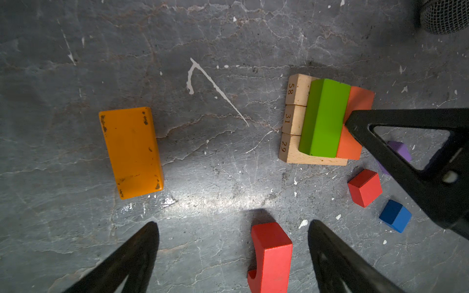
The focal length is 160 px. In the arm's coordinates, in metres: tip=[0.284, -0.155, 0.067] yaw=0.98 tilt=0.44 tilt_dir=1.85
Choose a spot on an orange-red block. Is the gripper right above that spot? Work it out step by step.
Orange-red block: at (267, 280)
Where the gripper would land: (213, 190)
Error right in the image ~ 0.042 m
Error up in the image ~ -0.074 m
Image right, in the arm's axes = (cos(yaw), sin(yaw)) = (cos(0.98), sin(0.98)) = (0.557, 0.830)
Image up, in the arm's axes = (-sin(yaw), cos(yaw)) = (-0.830, 0.557)
Move = error right * image right + error up * image up = 0.042 * (0.557, 0.830) + (-0.074) * (-0.830, 0.557) = (0.085, -0.006) m
New position = tip + move = (0.284, -0.155) + (0.085, -0.006) = (0.369, -0.161) m
Length of the move = sqrt(0.085**2 + (-0.006)**2) = 0.085 m
Lined up (within 0.02 m)? 0.085 >= 0.02, so no
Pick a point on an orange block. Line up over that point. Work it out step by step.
Orange block: at (360, 98)
Where the gripper would land: (213, 190)
Error right in the image ~ 0.125 m
Error up in the image ~ 0.077 m
Image right, in the arm's axes = (cos(yaw), sin(yaw)) = (cos(0.98), sin(0.98)) = (0.557, 0.830)
Image up, in the arm's axes = (-sin(yaw), cos(yaw)) = (-0.830, 0.557)
Move = error right * image right + error up * image up = 0.125 * (0.557, 0.830) + 0.077 * (-0.830, 0.557) = (0.006, 0.147) m
New position = tip + move = (0.284, -0.155) + (0.006, 0.147) = (0.290, -0.008) m
Length of the move = sqrt(0.006**2 + 0.147**2) = 0.147 m
Lined up before the move (within 0.02 m)? 0.147 >= 0.02, so no
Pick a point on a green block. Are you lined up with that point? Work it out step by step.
Green block: at (328, 98)
Where the gripper would land: (213, 190)
Error right in the image ~ 0.089 m
Error up in the image ~ 0.075 m
Image right, in the arm's axes = (cos(yaw), sin(yaw)) = (cos(0.98), sin(0.98)) = (0.557, 0.830)
Image up, in the arm's axes = (-sin(yaw), cos(yaw)) = (-0.830, 0.557)
Move = error right * image right + error up * image up = 0.089 * (0.557, 0.830) + 0.075 * (-0.830, 0.557) = (-0.013, 0.116) m
New position = tip + move = (0.284, -0.155) + (-0.013, 0.116) = (0.271, -0.039) m
Length of the move = sqrt((-0.013)**2 + 0.116**2) = 0.117 m
Lined up (within 0.02 m)? 0.117 >= 0.02, so no
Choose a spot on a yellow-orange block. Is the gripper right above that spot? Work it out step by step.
Yellow-orange block: at (127, 126)
Where the gripper would land: (213, 190)
Error right in the image ~ -0.060 m
Error up in the image ~ 0.056 m
Image right, in the arm's axes = (cos(yaw), sin(yaw)) = (cos(0.98), sin(0.98)) = (0.557, 0.830)
Image up, in the arm's axes = (-sin(yaw), cos(yaw)) = (-0.830, 0.557)
Move = error right * image right + error up * image up = -0.060 * (0.557, 0.830) + 0.056 * (-0.830, 0.557) = (-0.080, -0.019) m
New position = tip + move = (0.284, -0.155) + (-0.080, -0.019) = (0.204, -0.174) m
Length of the move = sqrt((-0.080)**2 + (-0.019)**2) = 0.082 m
Lined up (within 0.02 m)? 0.082 >= 0.02, so no
